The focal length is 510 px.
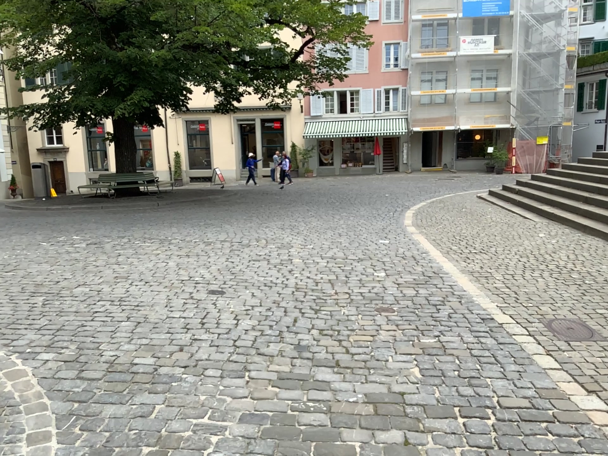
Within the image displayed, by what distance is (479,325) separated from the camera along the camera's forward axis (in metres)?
4.32

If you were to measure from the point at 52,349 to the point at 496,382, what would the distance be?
10.3ft

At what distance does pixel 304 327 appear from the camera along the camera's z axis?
4.25 metres

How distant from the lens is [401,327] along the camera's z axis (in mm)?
4270

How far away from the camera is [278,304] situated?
191 inches

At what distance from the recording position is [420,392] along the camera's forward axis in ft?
10.3

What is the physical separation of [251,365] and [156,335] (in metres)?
0.96

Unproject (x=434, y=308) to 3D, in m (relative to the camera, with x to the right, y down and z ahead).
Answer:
(1.27, 0.75, 4.77)

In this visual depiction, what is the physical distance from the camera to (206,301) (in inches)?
193

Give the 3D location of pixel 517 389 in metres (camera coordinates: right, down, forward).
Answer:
(1.36, 1.00, 3.17)

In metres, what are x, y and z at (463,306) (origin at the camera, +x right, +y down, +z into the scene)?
(1.56, 0.74, 4.83)

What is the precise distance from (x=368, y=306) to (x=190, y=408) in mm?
2349

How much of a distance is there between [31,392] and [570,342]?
12.5 feet

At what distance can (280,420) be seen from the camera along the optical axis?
9.13 ft

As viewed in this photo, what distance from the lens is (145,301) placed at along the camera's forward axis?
4.89 metres

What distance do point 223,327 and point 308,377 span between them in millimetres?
1130

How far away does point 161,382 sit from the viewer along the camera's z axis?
320 cm
